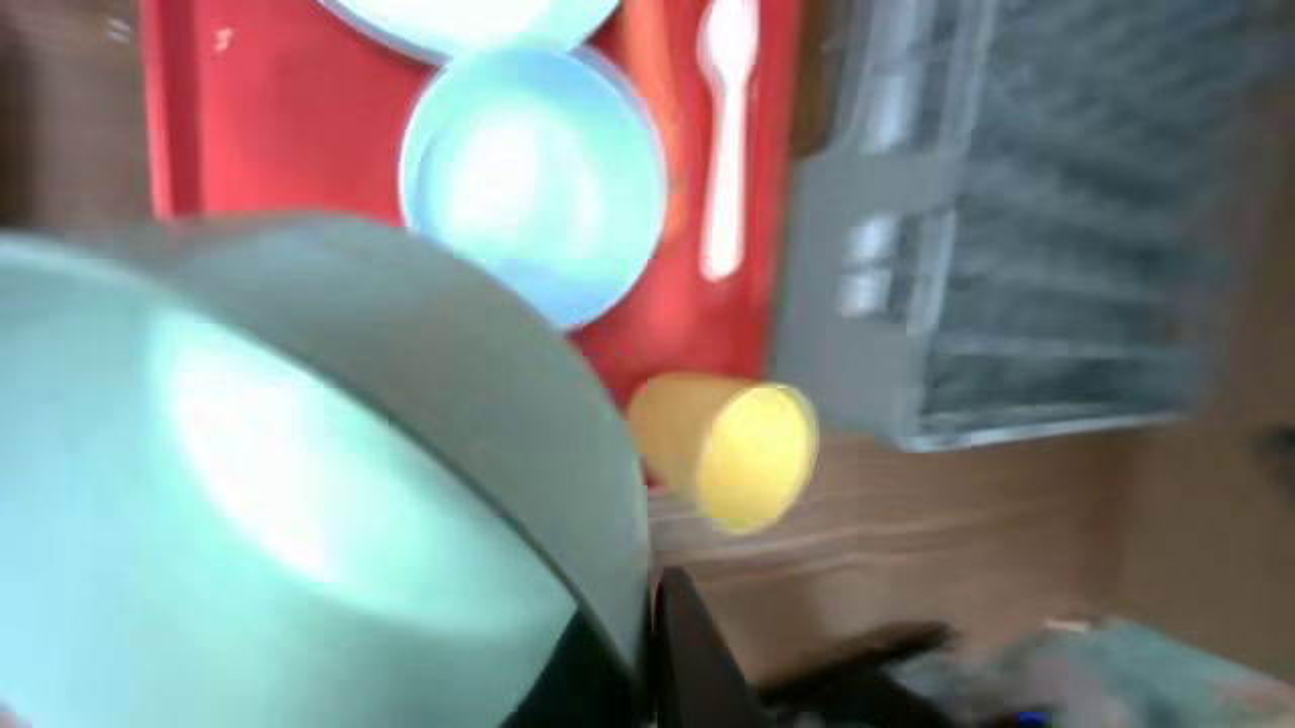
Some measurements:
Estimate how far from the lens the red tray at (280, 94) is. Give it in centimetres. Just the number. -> 25.3
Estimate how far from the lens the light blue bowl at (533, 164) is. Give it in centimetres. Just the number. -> 31.1
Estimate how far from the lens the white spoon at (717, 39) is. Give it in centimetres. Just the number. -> 35.0
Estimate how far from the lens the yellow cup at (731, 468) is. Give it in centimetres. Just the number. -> 35.8
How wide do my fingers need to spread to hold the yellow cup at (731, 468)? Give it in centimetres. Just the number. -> 9.6
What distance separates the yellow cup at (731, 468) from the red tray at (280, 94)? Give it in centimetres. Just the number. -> 26.9
